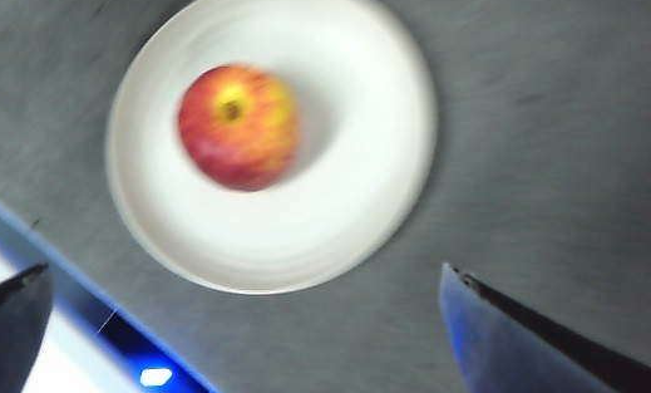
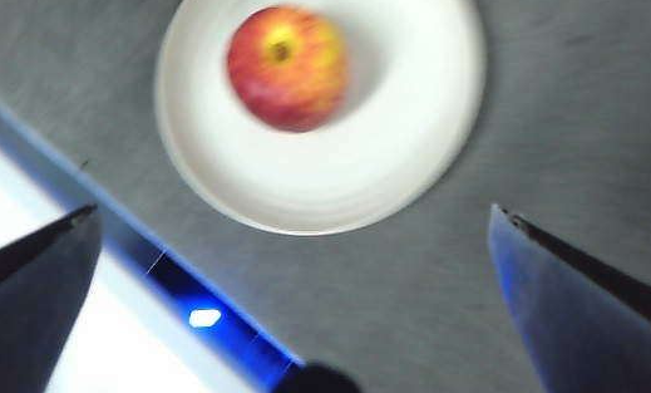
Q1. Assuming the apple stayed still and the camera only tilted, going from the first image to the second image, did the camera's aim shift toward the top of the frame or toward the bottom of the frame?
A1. Toward the bottom of the frame.

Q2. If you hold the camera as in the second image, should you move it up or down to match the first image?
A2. Up.

